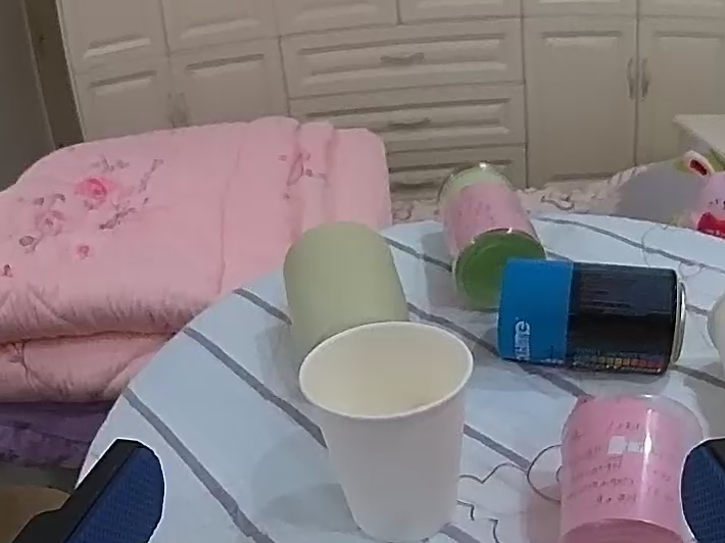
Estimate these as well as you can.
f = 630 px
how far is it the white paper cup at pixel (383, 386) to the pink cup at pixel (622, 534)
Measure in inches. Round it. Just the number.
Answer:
5
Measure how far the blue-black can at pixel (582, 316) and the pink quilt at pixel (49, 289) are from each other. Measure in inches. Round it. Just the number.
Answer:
32
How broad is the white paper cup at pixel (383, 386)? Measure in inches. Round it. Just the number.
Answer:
2
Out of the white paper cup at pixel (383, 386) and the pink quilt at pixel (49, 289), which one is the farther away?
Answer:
pink quilt
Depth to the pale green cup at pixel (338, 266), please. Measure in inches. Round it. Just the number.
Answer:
15
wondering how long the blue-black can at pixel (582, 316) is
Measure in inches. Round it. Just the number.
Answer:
4
